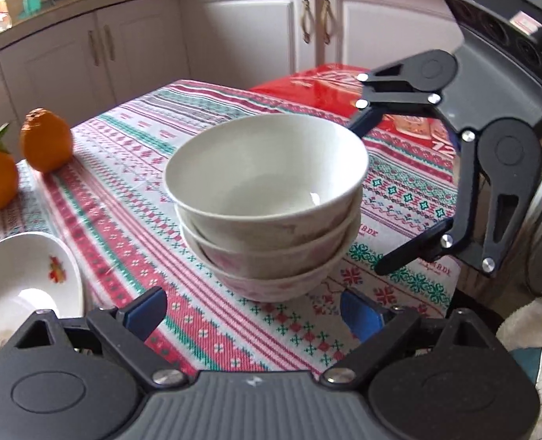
**Need to know if the red box at [335, 87] is further from the camera than pixel [156, 185].**
yes

**Estimate how far the patterned tablecloth at [139, 201] lies from pixel [156, 185] in the physical scene.**
0.026 m

**please estimate depth for the patterned tablecloth at [139, 201]**
0.275 m

